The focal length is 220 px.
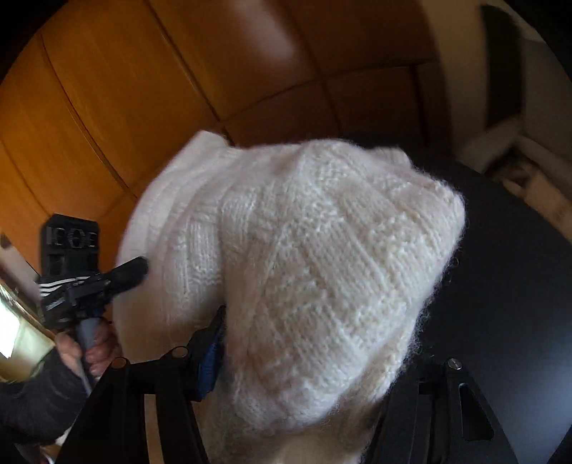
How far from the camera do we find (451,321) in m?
0.189

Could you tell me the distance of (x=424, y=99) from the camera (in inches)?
25.86

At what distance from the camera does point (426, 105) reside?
26.54 inches
